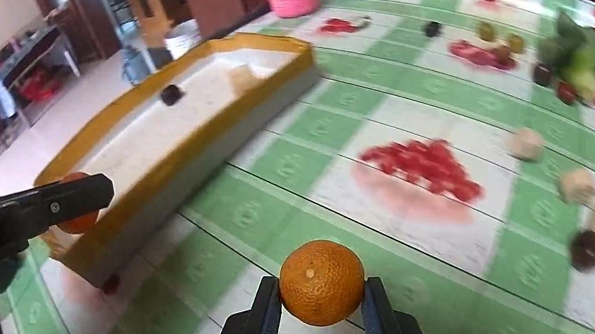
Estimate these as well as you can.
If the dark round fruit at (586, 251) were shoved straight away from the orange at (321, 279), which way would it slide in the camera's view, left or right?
Right
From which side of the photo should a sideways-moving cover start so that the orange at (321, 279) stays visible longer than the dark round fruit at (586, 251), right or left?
Right
